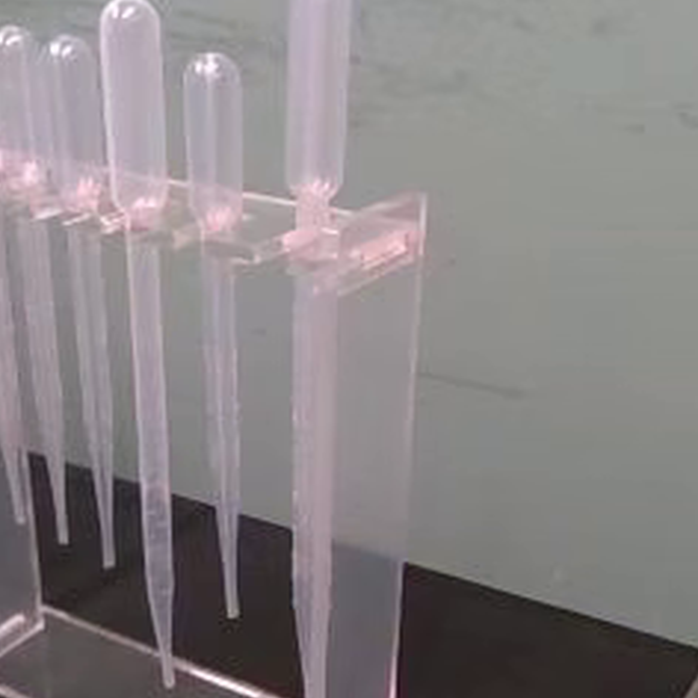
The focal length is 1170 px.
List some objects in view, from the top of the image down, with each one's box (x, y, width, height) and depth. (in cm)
plastic transfer pipette: [44, 35, 71, 533], 31.0 cm
plastic transfer pipette: [183, 53, 60, 565], 27.3 cm

